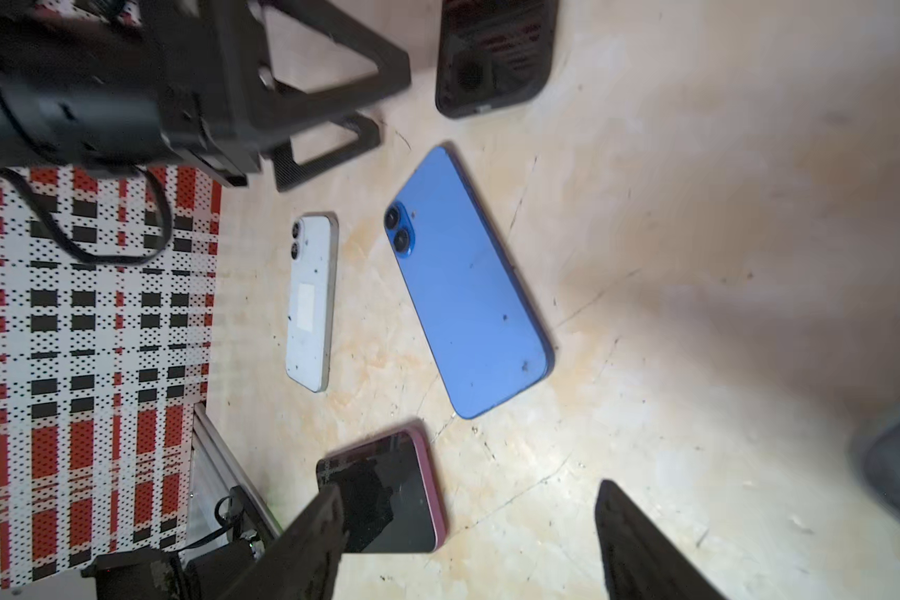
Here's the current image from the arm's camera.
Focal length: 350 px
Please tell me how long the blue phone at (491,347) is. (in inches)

5.7 in

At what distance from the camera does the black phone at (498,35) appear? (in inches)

7.3 in

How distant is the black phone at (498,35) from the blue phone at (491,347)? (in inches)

6.1 in

